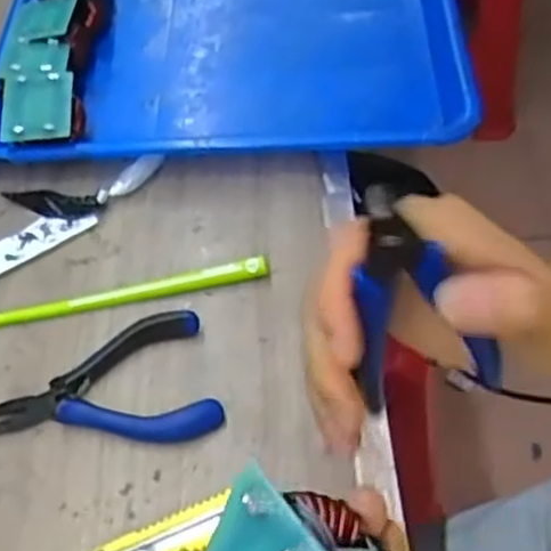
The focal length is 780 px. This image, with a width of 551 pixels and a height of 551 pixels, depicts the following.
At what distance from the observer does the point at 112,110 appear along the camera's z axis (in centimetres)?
53.7

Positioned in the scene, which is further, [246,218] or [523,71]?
[523,71]

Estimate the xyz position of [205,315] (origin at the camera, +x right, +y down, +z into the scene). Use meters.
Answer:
(-0.040, 0.022, 0.451)

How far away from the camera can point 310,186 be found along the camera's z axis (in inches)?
19.49

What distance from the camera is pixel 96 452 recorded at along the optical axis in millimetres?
407

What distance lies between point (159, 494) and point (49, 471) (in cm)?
5.9

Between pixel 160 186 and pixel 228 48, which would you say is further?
pixel 228 48

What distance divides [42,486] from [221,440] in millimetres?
94

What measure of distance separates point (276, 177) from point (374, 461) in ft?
0.623

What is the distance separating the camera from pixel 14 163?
495 millimetres

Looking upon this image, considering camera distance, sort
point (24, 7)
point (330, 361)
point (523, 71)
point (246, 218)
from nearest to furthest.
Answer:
1. point (330, 361)
2. point (246, 218)
3. point (24, 7)
4. point (523, 71)

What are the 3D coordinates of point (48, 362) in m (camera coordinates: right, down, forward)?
(-0.129, 0.049, 0.440)

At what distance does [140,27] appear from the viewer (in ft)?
1.974

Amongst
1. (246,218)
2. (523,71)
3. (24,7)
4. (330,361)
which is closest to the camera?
(330,361)

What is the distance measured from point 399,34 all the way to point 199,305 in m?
0.276

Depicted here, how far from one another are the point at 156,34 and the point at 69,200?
7.20 inches

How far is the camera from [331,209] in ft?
1.619

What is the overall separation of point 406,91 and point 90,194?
8.95 inches

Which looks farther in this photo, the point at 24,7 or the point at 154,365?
the point at 24,7

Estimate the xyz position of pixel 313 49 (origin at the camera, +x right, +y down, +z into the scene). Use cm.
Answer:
(2.8, -16.8, 56.8)

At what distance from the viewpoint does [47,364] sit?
440 millimetres

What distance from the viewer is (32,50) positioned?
51.5 cm

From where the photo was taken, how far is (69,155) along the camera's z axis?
48.9cm
